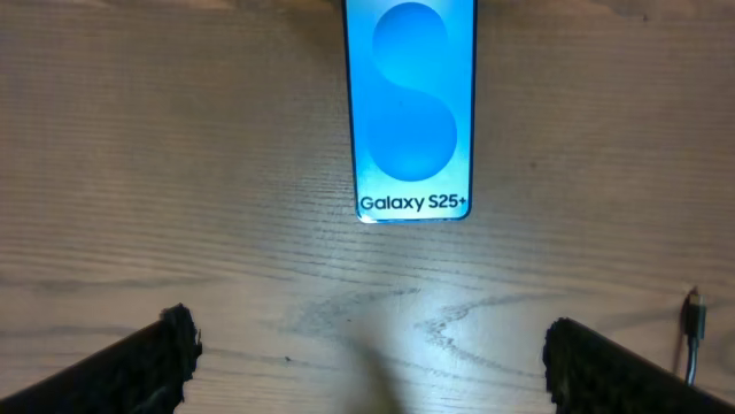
Relative to where the jaws point in the wrist view, the phone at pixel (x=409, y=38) is 6.5 centimeters up.
Along the tool axis, the phone sits beyond the tool tip by 16.6 centimeters.
The lateral shift required before the jaws line up with the phone is 2.3 centimeters right.
